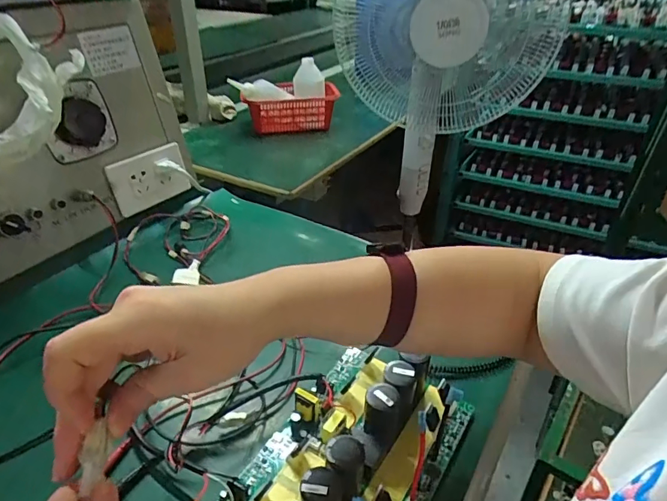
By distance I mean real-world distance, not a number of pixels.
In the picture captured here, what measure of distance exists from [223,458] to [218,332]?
19.8 centimetres

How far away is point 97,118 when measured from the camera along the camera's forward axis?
0.58 metres

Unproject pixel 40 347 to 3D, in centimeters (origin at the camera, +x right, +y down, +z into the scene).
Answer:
(-29.9, 9.8, 47.2)

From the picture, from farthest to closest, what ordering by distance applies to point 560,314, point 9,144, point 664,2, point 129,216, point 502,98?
point 664,2 → point 502,98 → point 129,216 → point 9,144 → point 560,314

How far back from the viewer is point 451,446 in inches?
16.05

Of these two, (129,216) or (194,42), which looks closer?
(129,216)

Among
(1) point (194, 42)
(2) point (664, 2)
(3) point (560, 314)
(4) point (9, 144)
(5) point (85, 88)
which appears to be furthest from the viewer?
(2) point (664, 2)

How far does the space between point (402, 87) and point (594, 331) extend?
63.3cm

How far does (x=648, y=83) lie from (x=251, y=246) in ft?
3.77

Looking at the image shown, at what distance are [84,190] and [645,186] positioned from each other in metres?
1.01

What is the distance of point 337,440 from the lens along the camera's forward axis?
35.4 cm

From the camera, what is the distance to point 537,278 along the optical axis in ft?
1.12

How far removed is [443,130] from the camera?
35.53 inches

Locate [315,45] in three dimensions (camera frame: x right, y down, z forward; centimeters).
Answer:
(-5.9, -66.1, 149.9)

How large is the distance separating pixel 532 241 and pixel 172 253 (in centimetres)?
127.6

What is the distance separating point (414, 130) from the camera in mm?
927

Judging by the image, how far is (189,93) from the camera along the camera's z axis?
1.01 m

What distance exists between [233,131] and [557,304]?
822 mm

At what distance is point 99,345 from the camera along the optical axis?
225 mm

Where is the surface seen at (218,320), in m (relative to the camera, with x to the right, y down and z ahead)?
(-0.064, 0.039, 0.260)

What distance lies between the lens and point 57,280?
1.867 feet

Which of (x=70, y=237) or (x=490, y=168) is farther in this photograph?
(x=490, y=168)

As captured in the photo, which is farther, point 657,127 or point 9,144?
point 657,127
